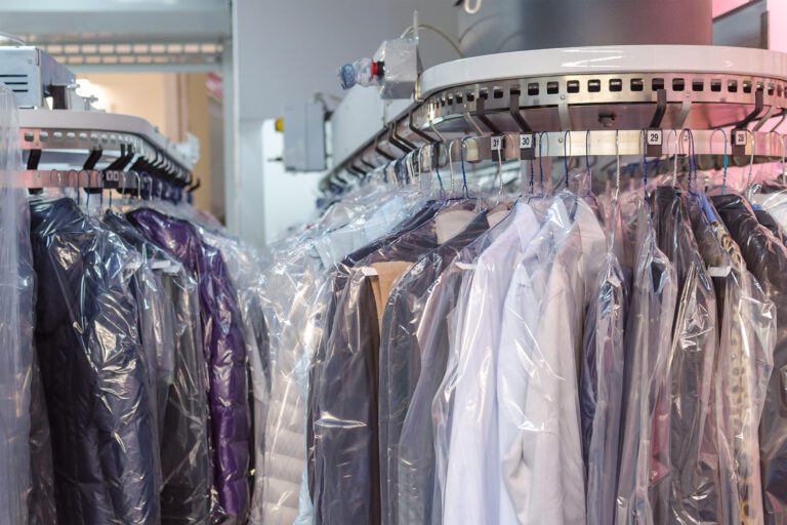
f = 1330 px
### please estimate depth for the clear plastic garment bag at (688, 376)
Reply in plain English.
240 centimeters, roughly.

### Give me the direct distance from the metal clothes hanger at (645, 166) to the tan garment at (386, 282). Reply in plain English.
Just about 57 centimeters.

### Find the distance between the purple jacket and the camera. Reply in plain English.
It's 356 centimeters away.

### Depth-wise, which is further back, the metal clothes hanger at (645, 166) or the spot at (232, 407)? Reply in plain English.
The spot at (232, 407) is further.

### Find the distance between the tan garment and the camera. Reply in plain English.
The tan garment sits about 273 centimeters away.

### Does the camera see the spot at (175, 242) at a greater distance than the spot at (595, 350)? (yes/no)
Yes.

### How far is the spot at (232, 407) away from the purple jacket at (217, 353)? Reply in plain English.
About 15 centimeters apart.

